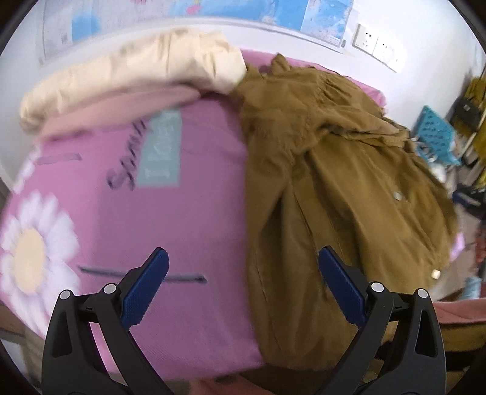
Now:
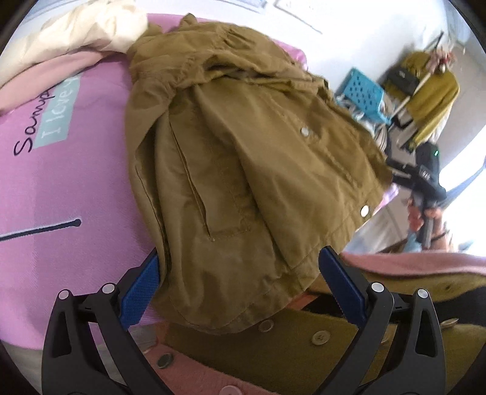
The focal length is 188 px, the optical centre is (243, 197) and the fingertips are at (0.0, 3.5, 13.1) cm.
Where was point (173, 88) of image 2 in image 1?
[293, 155]
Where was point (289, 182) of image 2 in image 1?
[388, 255]
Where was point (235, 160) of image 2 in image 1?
[351, 234]
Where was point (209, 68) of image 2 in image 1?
[319, 128]
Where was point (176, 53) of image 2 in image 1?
[288, 109]
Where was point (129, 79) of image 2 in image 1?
[238, 127]
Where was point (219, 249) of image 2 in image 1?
[332, 312]
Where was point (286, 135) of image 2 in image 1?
[384, 202]
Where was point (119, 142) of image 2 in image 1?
[240, 201]
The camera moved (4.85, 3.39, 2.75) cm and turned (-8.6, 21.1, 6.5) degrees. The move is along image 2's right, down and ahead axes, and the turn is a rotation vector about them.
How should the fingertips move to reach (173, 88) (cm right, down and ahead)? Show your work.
In image 1: (293, 155)
Lens distortion: too large to triangulate
Depth ~ 16.0 cm
Right of the camera ~ -7.3 cm
Down from the camera ~ -11.2 cm
From the fingertips = (right, down, depth) - fingertips = (-7.3, -11.2, 16.0) - (0.0, 3.5, 13.1) = (-7.3, -14.7, 2.9) cm
Between the fingers? no
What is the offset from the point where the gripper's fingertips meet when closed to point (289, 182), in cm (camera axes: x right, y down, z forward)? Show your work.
In image 1: (388, 255)
Lens distortion: too large to triangulate
Depth ~ 15.0 cm
Right of the camera = (x - centre x) * depth / focal length = (289 - 243) * 15.0 / 188 = 3.7 cm
Down from the camera = (y - centre y) * depth / focal length = (182 - 197) * 15.0 / 188 = -1.2 cm
From the fingertips = (right, down, depth) - fingertips = (3.7, -1.2, 15.0) - (0.0, 3.5, 13.1) = (3.7, -4.7, 1.9) cm
Between the fingers? no
